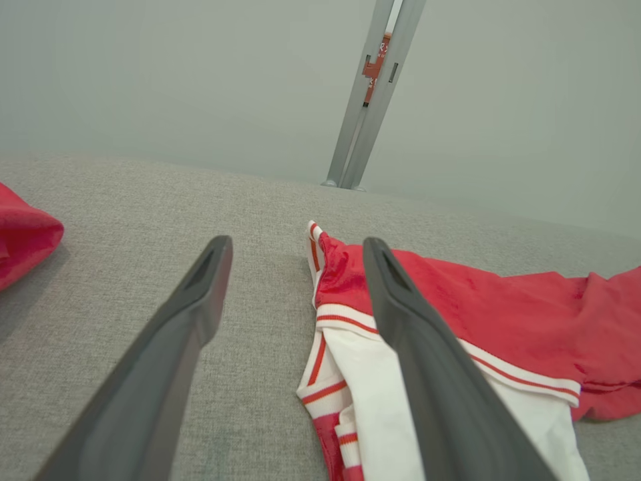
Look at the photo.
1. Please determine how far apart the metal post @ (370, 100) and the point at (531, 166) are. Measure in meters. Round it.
About 0.44 m
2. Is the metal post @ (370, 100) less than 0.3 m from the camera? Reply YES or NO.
NO
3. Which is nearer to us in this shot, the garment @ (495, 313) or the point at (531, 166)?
The garment @ (495, 313)
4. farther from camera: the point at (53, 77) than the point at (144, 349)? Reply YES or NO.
YES
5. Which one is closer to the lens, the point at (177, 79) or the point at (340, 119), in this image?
The point at (177, 79)
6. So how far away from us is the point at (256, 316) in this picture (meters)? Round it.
About 0.22 m
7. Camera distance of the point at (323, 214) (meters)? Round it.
About 0.35 m
